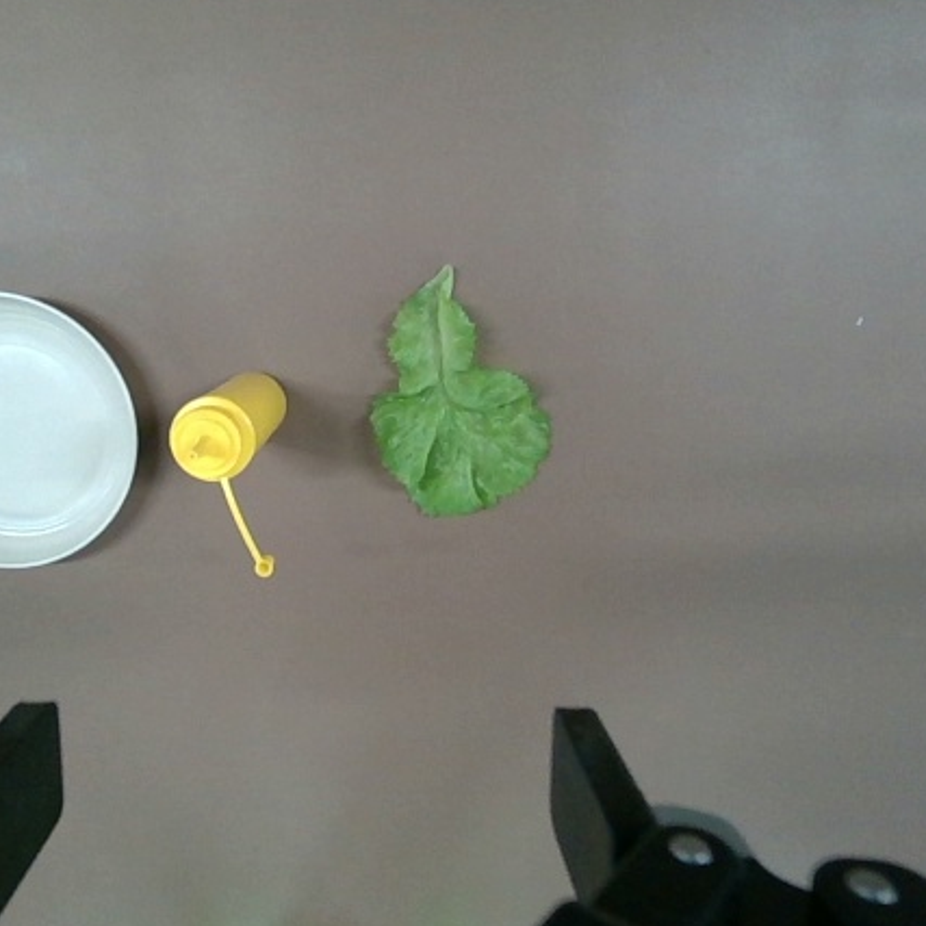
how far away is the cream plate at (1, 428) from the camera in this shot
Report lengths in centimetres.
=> About 60.3 centimetres
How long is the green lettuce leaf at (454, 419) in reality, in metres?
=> About 0.144 metres
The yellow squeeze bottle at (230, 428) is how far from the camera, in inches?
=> About 17.6 inches
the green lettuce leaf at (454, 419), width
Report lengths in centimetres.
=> About 9.6 centimetres
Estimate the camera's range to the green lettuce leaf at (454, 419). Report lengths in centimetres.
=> About 57.5 centimetres
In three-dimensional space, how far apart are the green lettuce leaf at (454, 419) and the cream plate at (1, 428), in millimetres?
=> About 325 millimetres
